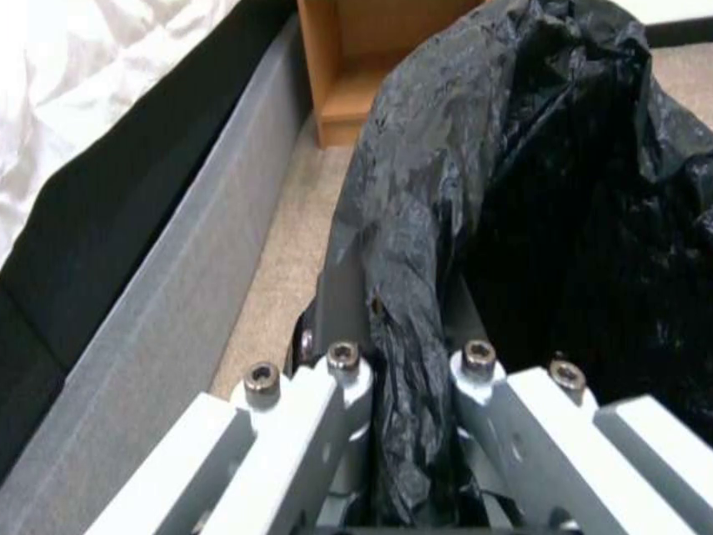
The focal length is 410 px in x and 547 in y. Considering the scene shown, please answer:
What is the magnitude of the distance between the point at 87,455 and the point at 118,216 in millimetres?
210

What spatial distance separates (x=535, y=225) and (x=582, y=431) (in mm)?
132

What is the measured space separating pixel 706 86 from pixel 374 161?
119.7 cm

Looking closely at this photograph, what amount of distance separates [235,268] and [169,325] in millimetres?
183

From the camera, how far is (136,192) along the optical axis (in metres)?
0.524

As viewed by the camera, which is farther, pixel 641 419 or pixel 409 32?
pixel 409 32

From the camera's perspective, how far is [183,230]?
1.902 feet

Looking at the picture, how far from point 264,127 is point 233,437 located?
2.599ft

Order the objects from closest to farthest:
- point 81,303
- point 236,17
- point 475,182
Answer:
point 475,182 < point 81,303 < point 236,17

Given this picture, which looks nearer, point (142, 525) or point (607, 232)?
point (142, 525)

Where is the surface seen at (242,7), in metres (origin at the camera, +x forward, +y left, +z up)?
(0.810, 0.231, 0.396)

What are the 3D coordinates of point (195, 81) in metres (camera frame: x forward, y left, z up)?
(0.649, 0.262, 0.227)

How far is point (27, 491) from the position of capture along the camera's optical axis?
0.364 meters

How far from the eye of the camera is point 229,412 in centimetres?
8.3

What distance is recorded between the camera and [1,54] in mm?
297

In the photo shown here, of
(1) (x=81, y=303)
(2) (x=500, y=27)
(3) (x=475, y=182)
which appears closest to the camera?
(3) (x=475, y=182)

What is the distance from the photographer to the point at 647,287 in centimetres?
18.5

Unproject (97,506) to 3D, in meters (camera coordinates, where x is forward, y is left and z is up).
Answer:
(0.429, 0.278, -0.192)

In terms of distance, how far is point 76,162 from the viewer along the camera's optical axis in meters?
0.426

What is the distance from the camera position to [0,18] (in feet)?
0.981

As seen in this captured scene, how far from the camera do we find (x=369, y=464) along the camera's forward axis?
0.311ft

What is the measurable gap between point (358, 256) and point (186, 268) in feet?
1.665

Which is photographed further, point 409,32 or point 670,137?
point 409,32
